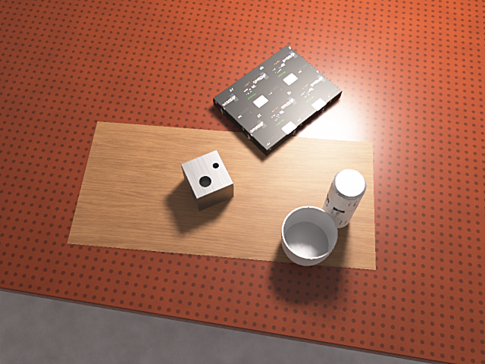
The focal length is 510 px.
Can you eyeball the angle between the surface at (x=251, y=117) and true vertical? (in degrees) 90°
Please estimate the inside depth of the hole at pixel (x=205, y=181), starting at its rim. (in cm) 1.8 cm
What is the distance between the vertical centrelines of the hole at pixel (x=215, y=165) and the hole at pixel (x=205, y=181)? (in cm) 3.5 cm
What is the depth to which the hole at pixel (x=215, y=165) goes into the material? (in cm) 1.9 cm
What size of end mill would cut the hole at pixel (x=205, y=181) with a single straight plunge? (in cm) 2.2 cm
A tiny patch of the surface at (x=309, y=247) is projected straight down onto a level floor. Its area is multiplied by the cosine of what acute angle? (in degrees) 0°
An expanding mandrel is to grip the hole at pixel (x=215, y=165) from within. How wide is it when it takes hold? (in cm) 1.2 cm
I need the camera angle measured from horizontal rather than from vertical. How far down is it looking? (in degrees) 64°
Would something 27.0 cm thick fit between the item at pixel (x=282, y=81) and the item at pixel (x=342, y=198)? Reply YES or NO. NO
